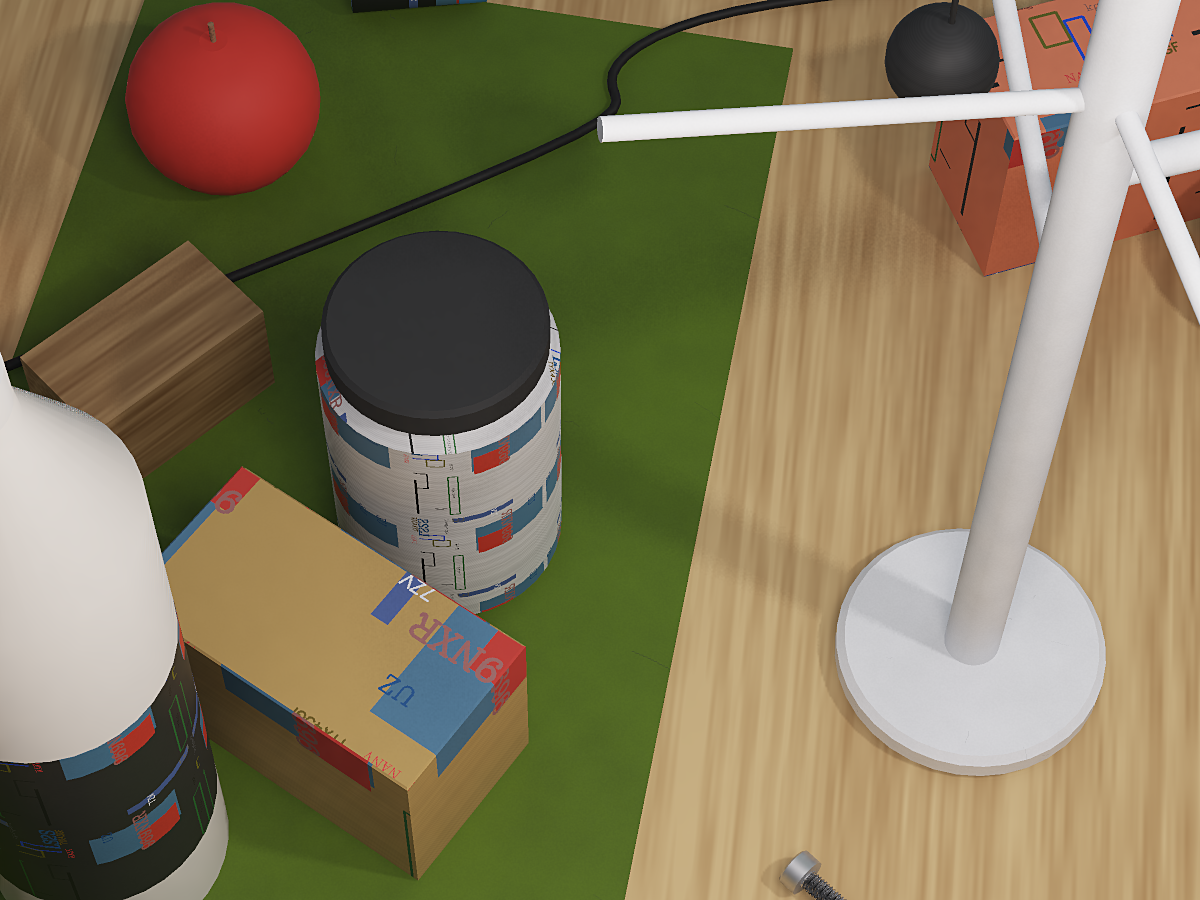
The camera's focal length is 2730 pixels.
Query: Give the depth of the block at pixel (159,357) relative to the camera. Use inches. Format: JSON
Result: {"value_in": 42.1}
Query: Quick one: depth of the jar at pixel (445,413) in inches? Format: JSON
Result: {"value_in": 37.3}
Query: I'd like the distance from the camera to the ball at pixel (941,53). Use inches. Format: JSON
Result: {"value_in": 36.7}
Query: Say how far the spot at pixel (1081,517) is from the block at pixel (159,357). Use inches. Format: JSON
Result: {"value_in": 14.7}
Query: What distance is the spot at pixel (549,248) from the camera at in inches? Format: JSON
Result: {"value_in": 45.8}
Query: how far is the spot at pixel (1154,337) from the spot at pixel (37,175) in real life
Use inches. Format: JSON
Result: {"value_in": 19.0}
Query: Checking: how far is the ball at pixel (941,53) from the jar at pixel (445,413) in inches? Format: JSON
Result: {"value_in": 8.3}
